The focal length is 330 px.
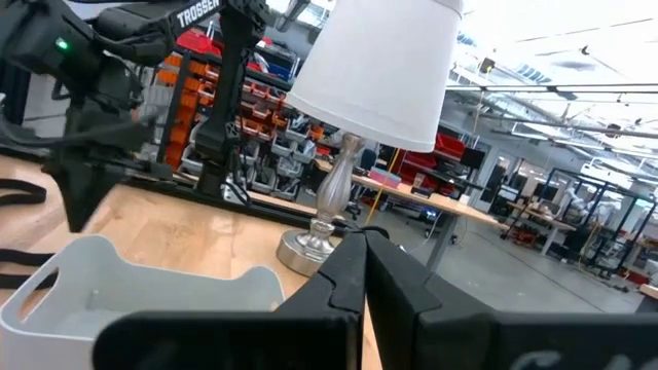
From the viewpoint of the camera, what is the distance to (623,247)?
14.380 ft

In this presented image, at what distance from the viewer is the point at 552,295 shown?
3.333 metres

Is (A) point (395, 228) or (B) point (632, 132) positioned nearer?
(A) point (395, 228)

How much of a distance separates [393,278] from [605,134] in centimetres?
586.0

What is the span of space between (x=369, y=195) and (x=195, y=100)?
75.14 inches

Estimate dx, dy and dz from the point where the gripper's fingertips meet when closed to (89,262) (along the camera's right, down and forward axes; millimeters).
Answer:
(-225, 50, 185)

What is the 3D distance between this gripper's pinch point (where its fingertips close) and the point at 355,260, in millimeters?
28

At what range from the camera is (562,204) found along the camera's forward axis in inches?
184.04

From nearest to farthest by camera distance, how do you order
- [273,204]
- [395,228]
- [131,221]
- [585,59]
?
[131,221] < [273,204] < [395,228] < [585,59]

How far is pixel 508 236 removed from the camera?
489.3 cm

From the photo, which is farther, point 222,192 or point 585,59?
point 585,59

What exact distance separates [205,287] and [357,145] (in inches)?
12.08

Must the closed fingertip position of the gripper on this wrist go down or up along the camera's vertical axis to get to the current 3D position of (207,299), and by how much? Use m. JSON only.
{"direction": "down", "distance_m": 0.098}

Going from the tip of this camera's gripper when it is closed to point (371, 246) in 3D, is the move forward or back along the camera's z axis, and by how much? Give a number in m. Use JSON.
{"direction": "back", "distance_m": 0.018}

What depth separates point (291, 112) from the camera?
195.8 cm

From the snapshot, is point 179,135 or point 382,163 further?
point 382,163

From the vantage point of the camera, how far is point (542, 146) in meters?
4.749

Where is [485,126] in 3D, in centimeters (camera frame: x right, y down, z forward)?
(226.2, -85.6, 484.8)

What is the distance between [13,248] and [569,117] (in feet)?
18.731

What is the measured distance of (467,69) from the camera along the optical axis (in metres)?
4.649

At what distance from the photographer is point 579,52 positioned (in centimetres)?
404.5

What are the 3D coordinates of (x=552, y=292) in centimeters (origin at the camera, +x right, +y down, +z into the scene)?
(231.1, 111.2, 344.4)

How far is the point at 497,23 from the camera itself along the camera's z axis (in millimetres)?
4054

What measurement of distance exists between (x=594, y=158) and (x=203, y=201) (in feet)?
18.274

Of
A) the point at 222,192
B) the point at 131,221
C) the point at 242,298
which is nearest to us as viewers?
the point at 242,298

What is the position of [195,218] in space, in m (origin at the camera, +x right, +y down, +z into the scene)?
(-0.234, 0.057, 0.579)

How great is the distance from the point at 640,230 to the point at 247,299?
226.83 inches
